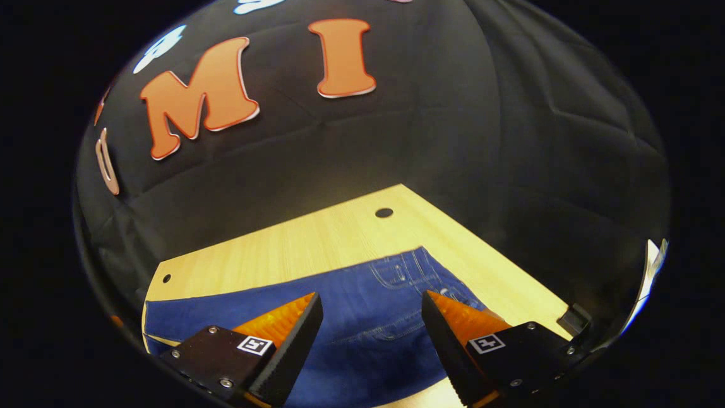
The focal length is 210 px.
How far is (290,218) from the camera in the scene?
0.657 metres

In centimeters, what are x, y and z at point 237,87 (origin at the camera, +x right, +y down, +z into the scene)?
(-31.2, -33.0, 34.7)

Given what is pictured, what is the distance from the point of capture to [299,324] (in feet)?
0.304

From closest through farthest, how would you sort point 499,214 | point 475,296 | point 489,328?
point 489,328 → point 475,296 → point 499,214

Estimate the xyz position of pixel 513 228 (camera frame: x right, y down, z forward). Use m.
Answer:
(0.627, 0.114, 0.662)

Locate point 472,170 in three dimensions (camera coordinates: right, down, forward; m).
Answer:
(0.427, -0.149, 0.694)

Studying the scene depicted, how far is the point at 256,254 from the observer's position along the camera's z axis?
0.516 metres

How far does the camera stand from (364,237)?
0.518 m

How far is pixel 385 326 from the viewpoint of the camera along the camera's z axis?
0.264 m

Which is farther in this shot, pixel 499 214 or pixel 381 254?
pixel 499 214

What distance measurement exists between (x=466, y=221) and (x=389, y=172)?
412 mm

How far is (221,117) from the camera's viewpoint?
1.224ft

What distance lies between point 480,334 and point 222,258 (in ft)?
2.275

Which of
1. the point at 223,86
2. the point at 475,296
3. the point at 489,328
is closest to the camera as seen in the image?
the point at 489,328

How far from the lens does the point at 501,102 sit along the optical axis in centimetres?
47.1

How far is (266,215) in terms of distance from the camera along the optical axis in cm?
60.5

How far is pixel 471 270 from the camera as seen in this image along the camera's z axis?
345 millimetres

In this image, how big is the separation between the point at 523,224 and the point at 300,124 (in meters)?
0.885

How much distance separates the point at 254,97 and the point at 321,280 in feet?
1.698

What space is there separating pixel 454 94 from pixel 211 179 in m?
0.851

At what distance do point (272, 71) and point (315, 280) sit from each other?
1.884 ft

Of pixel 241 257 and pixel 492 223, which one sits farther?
pixel 492 223

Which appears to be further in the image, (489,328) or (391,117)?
(391,117)
